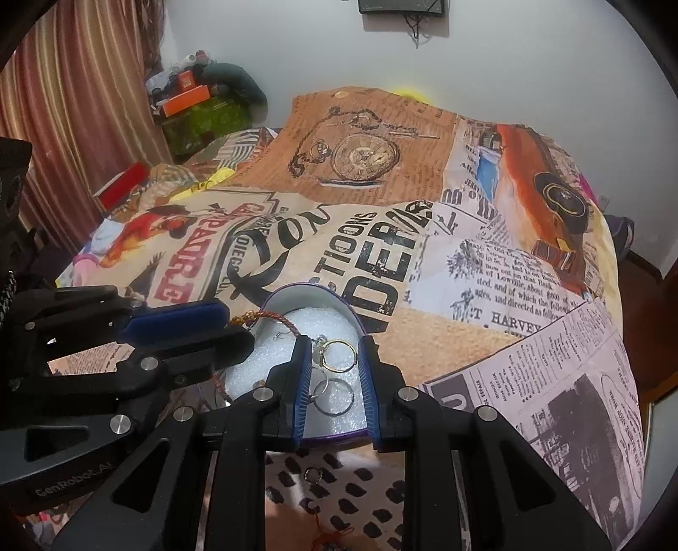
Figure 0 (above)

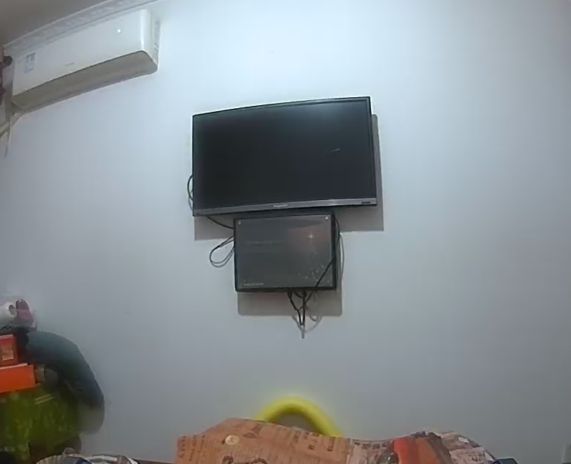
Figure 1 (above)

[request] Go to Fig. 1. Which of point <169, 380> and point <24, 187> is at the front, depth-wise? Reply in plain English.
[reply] Depth-wise, of point <169, 380> and point <24, 187>, the nearer is point <169, 380>.
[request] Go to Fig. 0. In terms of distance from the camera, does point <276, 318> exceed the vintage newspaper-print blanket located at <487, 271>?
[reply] No
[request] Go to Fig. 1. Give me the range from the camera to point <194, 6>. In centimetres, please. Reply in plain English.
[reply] The depth of point <194, 6> is 200.9 cm.
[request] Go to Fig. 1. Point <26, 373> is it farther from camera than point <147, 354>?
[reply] No
